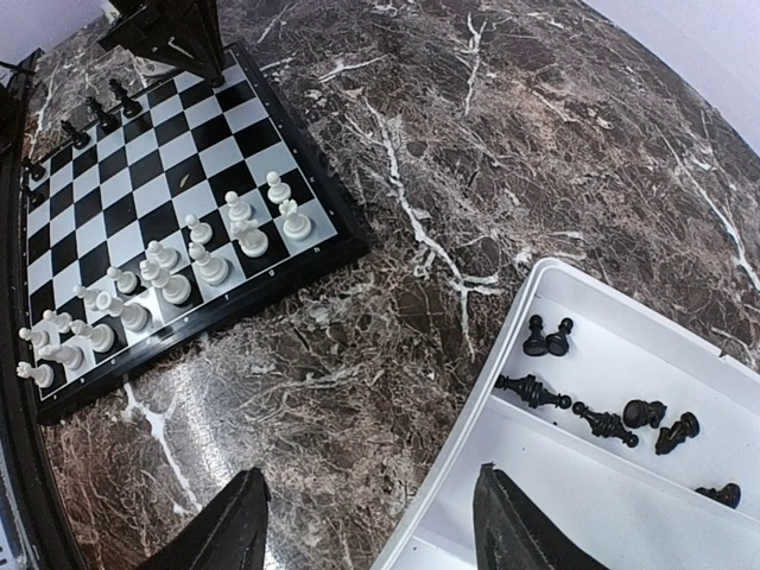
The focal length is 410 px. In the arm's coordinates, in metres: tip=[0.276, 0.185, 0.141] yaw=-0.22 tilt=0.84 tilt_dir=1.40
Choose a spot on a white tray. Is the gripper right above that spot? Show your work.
White tray: pixel (621, 501)
Where the gripper would land: (384, 467)
Gap right in the image ≈ 0.142 m
Gap up in the image ≈ -0.035 m
Image right, in the arm's axes = (cos(yaw), sin(yaw)) = (cos(-0.22), sin(-0.22)) = (0.976, -0.218)
Image up, in the arm's axes = (-sin(yaw), cos(yaw)) = (0.218, 0.976)
Move = gap right × image right + gap up × image up = 0.142 × (0.976, -0.218) + (-0.035) × (0.218, 0.976) = (0.131, -0.065) m
New position = tip + move = (0.276, 0.185) + (0.131, -0.065) = (0.407, 0.120) m
Distance to move = √(0.131² + (-0.065)²) = 0.146 m
Lined up (within 0.02 m)? 0.146 ≥ 0.02, so no
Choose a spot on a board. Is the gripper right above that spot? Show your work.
Board: pixel (202, 141)
Where the gripper would land: (384, 467)
Gap right in the image ≈ -0.143 m
Gap up in the image ≈ 0.235 m
Image right, in the arm's axes = (cos(yaw), sin(yaw)) = (cos(-0.22), sin(-0.22)) = (0.976, -0.218)
Image up, in the arm's axes = (-sin(yaw), cos(yaw)) = (0.218, 0.976)
Move = gap right × image right + gap up × image up = -0.143 × (0.976, -0.218) + 0.235 × (0.218, 0.976) = (-0.088, 0.261) m
New position = tip + move = (0.276, 0.185) + (-0.088, 0.261) = (0.188, 0.446) m
Distance to move = √((-0.088)² + 0.261²) = 0.275 m
Lined up (within 0.02 m)? 0.275 ≥ 0.02, so no
